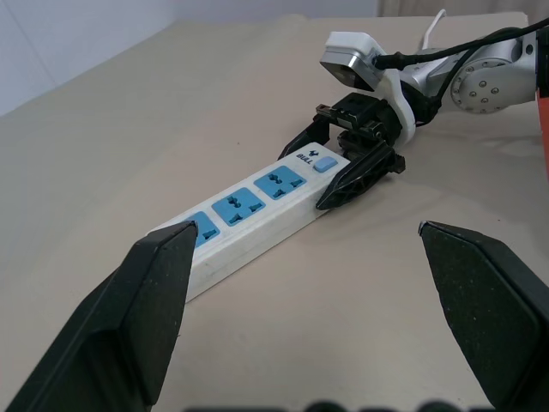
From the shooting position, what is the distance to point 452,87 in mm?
298

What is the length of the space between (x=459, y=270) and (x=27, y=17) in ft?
2.556

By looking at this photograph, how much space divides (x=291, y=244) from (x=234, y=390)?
11.7 centimetres

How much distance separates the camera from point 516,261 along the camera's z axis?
7.0 centimetres

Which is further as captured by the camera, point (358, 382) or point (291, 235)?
point (291, 235)

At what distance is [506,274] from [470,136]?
336mm

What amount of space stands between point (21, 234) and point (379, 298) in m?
0.338

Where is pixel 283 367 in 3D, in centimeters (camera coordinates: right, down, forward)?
(0.5, 9.9, 20.7)

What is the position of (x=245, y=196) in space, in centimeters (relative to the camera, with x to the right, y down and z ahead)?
(-2.3, -0.8, 27.6)

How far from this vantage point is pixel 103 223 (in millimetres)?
323

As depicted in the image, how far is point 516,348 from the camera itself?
0.063 meters

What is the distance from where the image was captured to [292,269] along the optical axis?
0.856 ft

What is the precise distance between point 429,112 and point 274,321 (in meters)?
0.229

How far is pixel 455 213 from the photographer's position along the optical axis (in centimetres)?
28.2

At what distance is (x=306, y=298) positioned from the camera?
241 mm

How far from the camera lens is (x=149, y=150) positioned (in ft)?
1.342

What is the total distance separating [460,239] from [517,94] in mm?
276

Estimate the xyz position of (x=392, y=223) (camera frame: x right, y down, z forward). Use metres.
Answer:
(0.097, 0.014, 0.279)

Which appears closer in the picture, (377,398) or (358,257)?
(377,398)

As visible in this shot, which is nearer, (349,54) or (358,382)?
(358,382)

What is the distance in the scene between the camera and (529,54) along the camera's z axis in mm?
265
